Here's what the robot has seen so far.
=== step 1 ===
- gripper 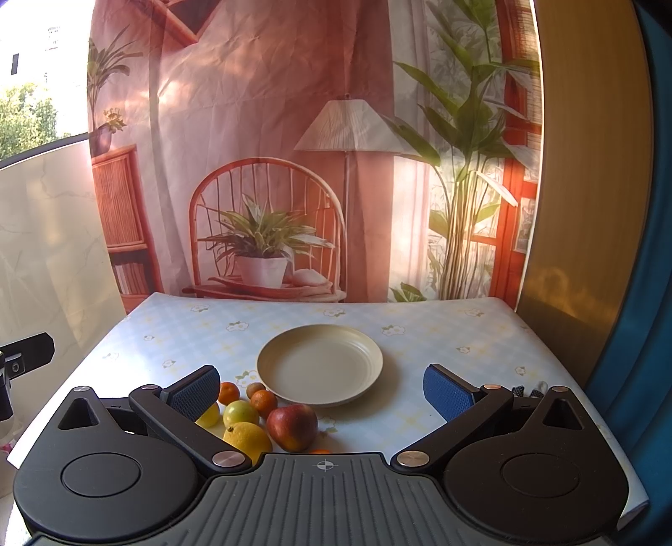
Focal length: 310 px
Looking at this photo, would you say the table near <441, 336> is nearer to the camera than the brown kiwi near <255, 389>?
No.
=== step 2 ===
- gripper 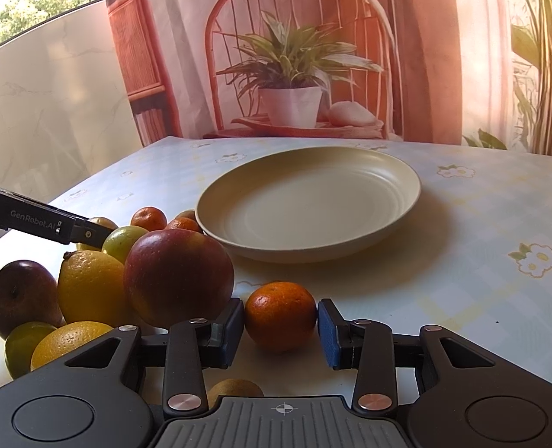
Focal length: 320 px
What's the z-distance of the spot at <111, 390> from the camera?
About 5.5 cm.
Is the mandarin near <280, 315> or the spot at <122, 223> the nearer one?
The mandarin near <280, 315>.
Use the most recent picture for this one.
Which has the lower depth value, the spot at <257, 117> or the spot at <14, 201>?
The spot at <14, 201>.
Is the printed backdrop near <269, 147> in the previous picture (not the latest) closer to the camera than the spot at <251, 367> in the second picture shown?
No.
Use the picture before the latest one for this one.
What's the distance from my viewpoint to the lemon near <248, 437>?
About 31.4 cm.
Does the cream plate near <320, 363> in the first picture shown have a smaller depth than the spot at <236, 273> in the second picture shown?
No.
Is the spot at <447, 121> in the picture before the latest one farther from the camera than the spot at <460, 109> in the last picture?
Yes.
